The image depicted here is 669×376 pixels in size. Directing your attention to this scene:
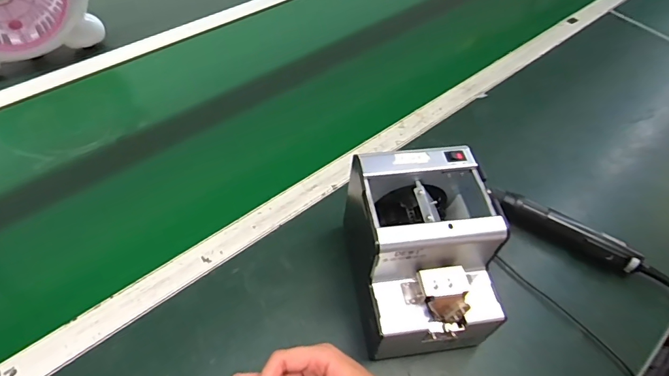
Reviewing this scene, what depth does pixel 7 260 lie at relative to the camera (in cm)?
88.3

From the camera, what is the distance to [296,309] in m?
0.484

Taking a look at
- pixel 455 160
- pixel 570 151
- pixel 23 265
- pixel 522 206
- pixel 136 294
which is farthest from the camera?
pixel 23 265

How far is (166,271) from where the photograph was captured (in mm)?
497

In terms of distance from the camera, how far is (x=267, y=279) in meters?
0.504

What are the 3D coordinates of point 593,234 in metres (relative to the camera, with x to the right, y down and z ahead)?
(0.324, 0.058, 0.527)

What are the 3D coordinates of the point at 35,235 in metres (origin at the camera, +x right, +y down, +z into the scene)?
(-0.665, 0.105, 0.937)

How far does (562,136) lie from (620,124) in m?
0.128

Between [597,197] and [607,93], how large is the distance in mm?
278

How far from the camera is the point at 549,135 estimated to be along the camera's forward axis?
68.2cm

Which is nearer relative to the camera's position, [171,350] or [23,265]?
[171,350]

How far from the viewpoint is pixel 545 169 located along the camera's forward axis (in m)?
0.640

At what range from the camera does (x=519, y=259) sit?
0.528m

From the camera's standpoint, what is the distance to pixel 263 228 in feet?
1.776

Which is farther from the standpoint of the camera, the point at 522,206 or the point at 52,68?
the point at 52,68

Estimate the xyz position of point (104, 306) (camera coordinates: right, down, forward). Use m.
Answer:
(-0.259, 0.133, 0.474)

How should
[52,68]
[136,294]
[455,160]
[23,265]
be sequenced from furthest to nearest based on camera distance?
[23,265]
[52,68]
[136,294]
[455,160]

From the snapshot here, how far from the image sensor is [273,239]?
1.749ft

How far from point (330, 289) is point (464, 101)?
41.2cm

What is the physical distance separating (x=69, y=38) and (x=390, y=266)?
679mm

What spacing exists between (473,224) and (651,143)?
0.514 meters

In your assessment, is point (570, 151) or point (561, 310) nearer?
point (561, 310)

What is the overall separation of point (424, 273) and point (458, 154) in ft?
0.428
